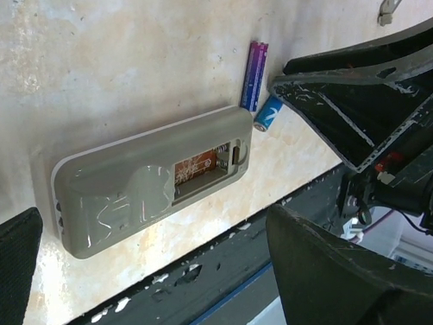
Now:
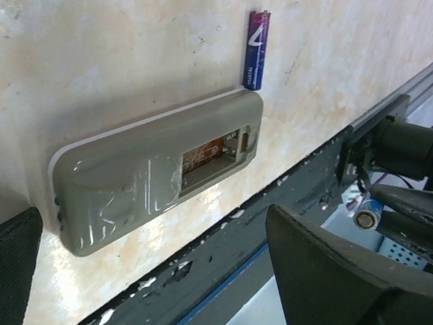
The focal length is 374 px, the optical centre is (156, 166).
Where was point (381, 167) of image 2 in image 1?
[381, 202]
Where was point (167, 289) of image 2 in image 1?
[178, 289]
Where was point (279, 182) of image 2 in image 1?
[283, 202]
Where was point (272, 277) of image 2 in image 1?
[277, 296]
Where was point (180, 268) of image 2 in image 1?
[190, 270]
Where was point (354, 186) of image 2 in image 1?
[355, 219]
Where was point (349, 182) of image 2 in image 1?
[350, 214]
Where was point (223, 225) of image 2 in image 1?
[231, 234]
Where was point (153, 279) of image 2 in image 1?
[166, 276]
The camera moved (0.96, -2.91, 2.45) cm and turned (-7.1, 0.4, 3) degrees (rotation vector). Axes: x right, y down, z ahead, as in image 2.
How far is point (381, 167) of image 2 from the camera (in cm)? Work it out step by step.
Same point in image 1: (381, 202)
Lens distortion: small
With the camera's turn undone = (381, 202) rotated by (7.1, -0.4, -3) degrees = (377, 144)
Shift in y = 144 − 167 = -23 px
Pixels from centre = 144 − 166 = -22 px
Depth = (focal length × move down − pixels from centre × move ahead) / shift = (374 × (-2.91) − (-22) × 2.45) / (-23) = (-1088.34 − (-53.9)) / (-23) = -1034.44 / (-23) = 45.0 cm
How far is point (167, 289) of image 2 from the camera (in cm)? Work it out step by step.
Same point in image 1: (178, 289)
Lens distortion: small
With the camera's turn undone = (178, 289) rotated by (7.1, -0.4, -3) degrees = (180, 238)
Shift in y = 238 − 289 = -51 px
Pixels from centre = 238 − 166 = 72 px
Depth = (focal length × move down − pixels from centre × move ahead) / shift = (374 × (-2.91) − 72 × 2.45) / (-51) = (-1088.34 − 176.4) / (-51) = -1264.74 / (-51) = 24.8 cm
